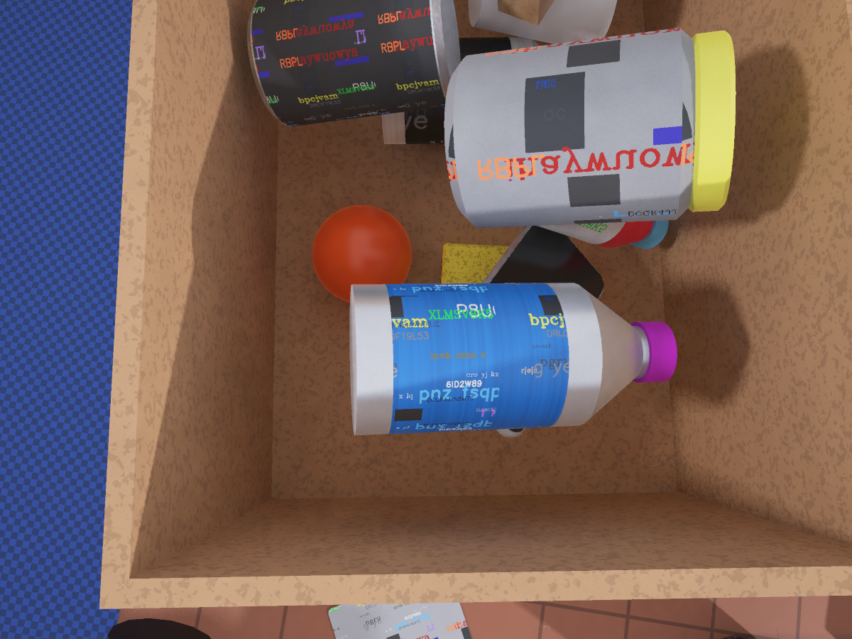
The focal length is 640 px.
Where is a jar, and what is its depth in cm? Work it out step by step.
Position in the image: (593, 130)
Edges: (445, 133), (734, 121)
Size in pixels = √((734 − 445)² + (133 − 121)²) = 289 px
Physical size ≈ 11.9 cm
Distance = focal length × physical size ÷ size in pixels = 640 × 11.9 ÷ 289 = 26.4 cm
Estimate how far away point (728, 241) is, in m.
0.365
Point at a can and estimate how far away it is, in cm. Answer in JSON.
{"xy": [351, 57], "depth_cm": 34.6}
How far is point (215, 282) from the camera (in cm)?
32.9
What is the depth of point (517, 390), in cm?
27.5
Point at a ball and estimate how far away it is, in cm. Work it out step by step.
Position in the image: (361, 250)
Edges: (314, 266), (406, 233)
Size in pixels = √((406 − 314)² + (266 − 233)²) = 98 px
Physical size ≈ 6.3 cm
Distance = focal length × physical size ÷ size in pixels = 640 × 6.3 ÷ 98 = 41.1 cm
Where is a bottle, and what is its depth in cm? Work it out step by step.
Position in the image: (492, 356)
Edges: (512, 283), (514, 428)
Size in pixels = √((514 − 512)² + (428 − 283)²) = 145 px
Physical size ≈ 6.5 cm
Distance = focal length × physical size ÷ size in pixels = 640 × 6.5 ÷ 145 = 28.7 cm
